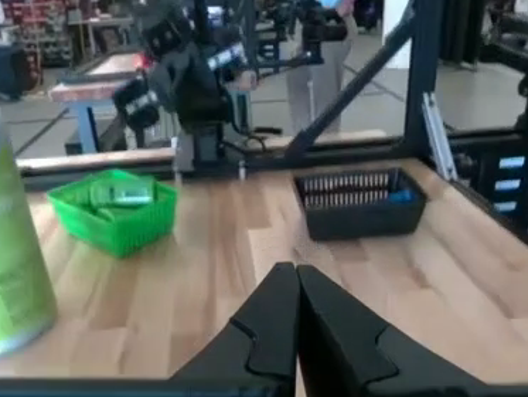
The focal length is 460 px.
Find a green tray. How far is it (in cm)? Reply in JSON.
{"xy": [119, 230], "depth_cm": 54.0}
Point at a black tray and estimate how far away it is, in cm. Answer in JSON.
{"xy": [350, 209], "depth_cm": 53.9}
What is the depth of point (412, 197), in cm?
53.6
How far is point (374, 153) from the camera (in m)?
0.806
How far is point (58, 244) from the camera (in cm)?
60.7
